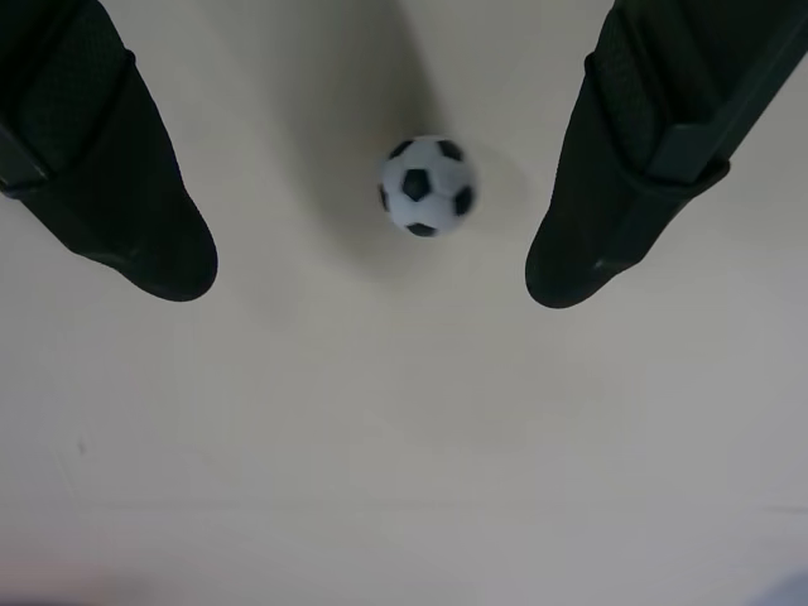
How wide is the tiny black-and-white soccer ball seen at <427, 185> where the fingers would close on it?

2.1cm

